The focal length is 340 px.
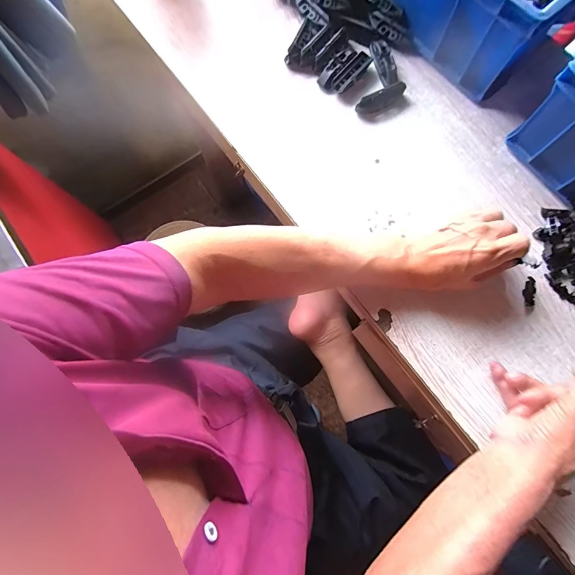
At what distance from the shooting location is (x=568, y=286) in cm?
40.9

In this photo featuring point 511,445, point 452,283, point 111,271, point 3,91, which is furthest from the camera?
point 3,91

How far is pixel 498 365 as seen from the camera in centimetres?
38.2

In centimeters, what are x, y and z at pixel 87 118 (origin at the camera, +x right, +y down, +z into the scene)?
(-62.4, -52.8, 107.2)

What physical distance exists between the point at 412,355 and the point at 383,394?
0.213m

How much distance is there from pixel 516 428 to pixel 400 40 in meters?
0.507

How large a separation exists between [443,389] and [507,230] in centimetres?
18.5

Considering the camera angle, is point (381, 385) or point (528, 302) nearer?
point (528, 302)

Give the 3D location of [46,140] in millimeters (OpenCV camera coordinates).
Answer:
(-763, -464, 1085)

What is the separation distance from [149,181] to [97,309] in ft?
3.814

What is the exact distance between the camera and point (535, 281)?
412mm

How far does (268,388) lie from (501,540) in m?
0.304

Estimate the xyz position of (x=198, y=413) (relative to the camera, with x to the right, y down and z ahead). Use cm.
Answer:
(-7.4, 10.4, 28.3)

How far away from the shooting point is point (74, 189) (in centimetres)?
121.9

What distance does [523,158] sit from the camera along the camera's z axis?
1.436ft

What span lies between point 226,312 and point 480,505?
47.8cm

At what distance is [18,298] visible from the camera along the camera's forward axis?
0.702ft

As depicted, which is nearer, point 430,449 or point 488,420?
point 488,420

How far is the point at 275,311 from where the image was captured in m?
0.617

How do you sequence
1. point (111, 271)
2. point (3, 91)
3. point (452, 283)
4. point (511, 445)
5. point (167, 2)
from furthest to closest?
1. point (3, 91)
2. point (167, 2)
3. point (452, 283)
4. point (511, 445)
5. point (111, 271)

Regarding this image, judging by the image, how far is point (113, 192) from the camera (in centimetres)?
127.5

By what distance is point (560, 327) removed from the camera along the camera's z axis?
1.323ft

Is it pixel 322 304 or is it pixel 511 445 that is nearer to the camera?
pixel 511 445
